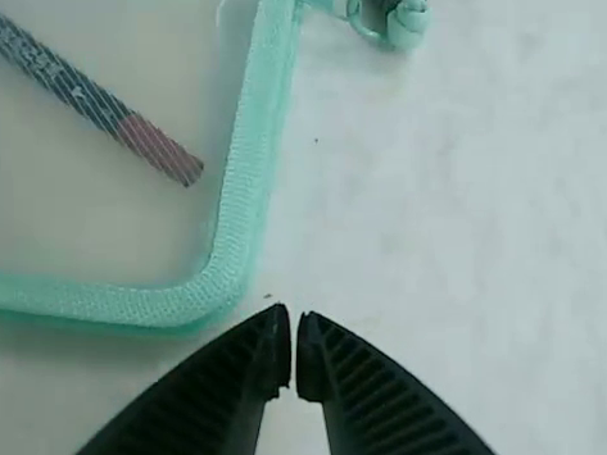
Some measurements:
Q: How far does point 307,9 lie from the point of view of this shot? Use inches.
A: 8.5
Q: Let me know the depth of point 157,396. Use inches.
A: 4.0
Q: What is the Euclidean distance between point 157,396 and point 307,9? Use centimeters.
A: 16.1
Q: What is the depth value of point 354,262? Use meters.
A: 0.178
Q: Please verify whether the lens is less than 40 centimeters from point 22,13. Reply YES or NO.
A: YES
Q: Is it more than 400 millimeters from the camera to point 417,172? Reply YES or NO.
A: NO
